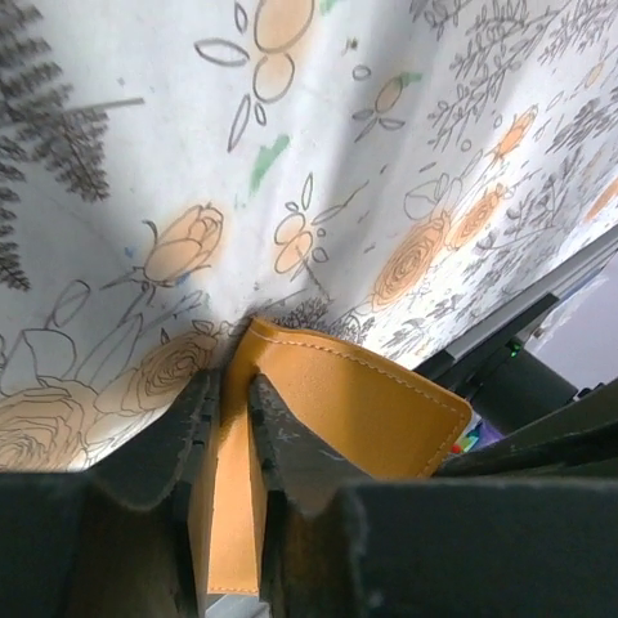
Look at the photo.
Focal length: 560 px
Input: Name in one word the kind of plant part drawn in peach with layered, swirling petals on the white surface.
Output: flower
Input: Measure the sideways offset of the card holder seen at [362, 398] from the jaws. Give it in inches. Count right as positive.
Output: 1.5
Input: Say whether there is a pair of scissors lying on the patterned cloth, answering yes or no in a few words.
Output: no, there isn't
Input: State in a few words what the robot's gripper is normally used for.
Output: grasping and holding objects
